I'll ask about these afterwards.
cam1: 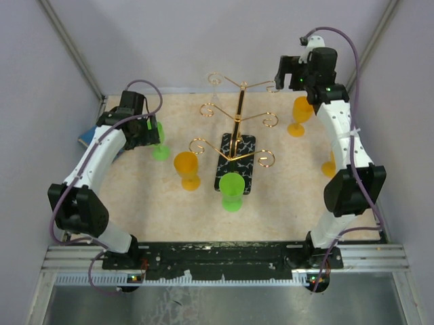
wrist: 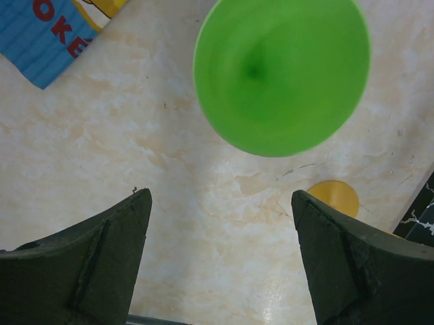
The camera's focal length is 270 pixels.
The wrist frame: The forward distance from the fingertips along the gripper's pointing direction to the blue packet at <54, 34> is 18 centimetres.
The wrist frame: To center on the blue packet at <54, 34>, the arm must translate left.
